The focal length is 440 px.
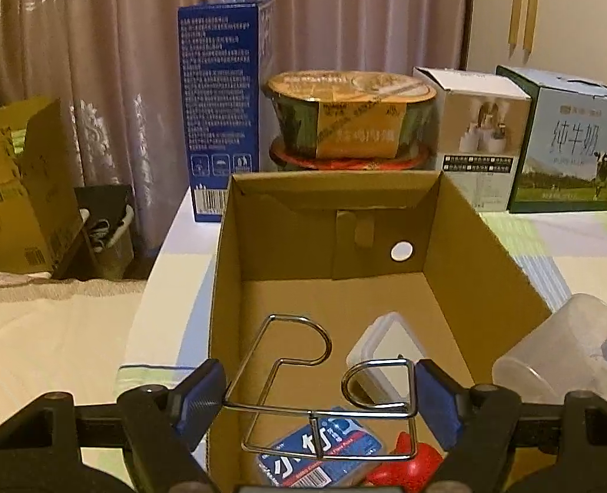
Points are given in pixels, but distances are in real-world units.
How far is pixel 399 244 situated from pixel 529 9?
0.863 m

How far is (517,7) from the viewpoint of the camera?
3.070 ft

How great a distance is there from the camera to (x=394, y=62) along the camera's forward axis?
1388mm

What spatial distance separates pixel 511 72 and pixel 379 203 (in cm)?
33.7

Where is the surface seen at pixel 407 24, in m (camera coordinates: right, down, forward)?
(0.344, -0.754, 1.323)

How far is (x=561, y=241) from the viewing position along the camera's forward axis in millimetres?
549

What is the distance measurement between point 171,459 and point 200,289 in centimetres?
41.0

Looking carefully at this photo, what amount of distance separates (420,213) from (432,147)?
0.532 ft

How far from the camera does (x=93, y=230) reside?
1.372 metres

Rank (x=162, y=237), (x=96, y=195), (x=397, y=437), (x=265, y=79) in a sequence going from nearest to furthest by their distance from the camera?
(x=397, y=437) → (x=265, y=79) → (x=96, y=195) → (x=162, y=237)

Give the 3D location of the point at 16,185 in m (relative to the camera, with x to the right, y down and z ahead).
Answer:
(-0.666, -0.147, 0.855)

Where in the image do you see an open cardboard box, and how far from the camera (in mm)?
[484, 263], 341 mm

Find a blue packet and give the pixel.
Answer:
(341, 436)

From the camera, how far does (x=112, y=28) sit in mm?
1319

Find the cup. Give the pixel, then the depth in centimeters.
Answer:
(561, 359), 16.0 centimeters

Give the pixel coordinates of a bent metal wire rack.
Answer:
(315,414)

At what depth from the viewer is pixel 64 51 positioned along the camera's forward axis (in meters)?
1.326

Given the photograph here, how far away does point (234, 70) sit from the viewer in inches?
18.02

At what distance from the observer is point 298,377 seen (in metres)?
0.369

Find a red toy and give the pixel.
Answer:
(408, 467)

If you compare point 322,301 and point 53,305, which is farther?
point 53,305

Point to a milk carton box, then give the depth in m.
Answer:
(579, 146), 0.547 m
